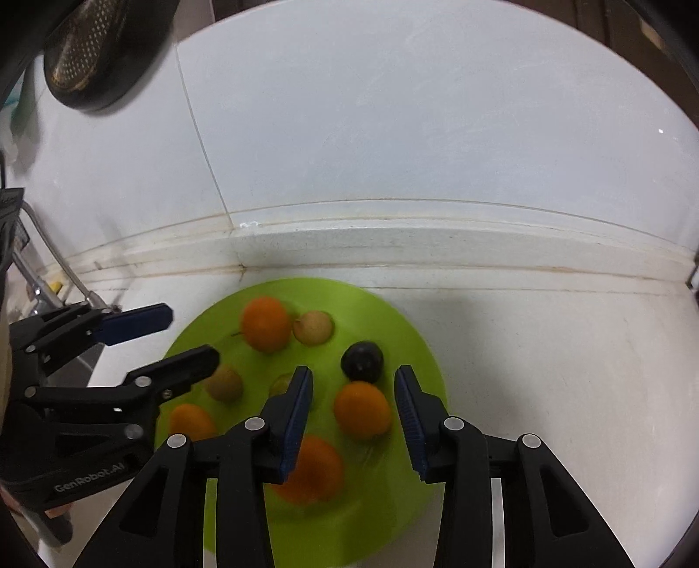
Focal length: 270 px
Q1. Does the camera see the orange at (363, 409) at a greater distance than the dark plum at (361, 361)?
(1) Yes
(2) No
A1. (2)

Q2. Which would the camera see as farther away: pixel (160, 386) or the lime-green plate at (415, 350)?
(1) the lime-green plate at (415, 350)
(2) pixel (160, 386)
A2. (1)

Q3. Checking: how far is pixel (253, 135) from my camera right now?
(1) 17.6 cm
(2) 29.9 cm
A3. (1)

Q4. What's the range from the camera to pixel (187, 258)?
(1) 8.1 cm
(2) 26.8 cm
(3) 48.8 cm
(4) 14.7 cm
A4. (2)

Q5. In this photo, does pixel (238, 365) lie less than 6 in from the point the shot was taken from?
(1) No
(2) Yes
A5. (1)

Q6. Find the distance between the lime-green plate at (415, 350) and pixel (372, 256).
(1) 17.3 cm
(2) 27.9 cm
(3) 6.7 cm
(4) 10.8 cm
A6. (4)

